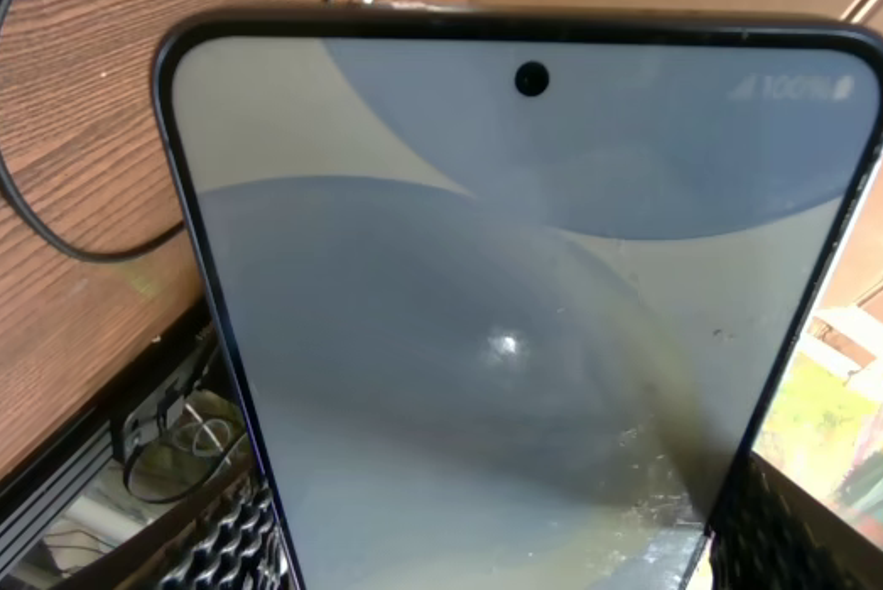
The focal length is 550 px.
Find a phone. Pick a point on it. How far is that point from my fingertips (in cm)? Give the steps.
Where the fingertips would meet: pixel (472, 481), depth ≈ 9.5 cm
Phone: pixel (519, 203), depth ≈ 6.1 cm
Ahead = object depth - fingertip depth = 6.1 - 9.5 = -3.4 cm
Right of the fingertips ≈ 0.6 cm
Down from the fingertips ≈ -4.3 cm
Straight-line distance = √(ahead² + right² + down²) = √((-3.4)² + 0.6² + (-4.3)²) = 5.5 cm
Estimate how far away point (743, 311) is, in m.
0.069
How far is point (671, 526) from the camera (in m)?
0.093
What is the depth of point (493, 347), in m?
0.072
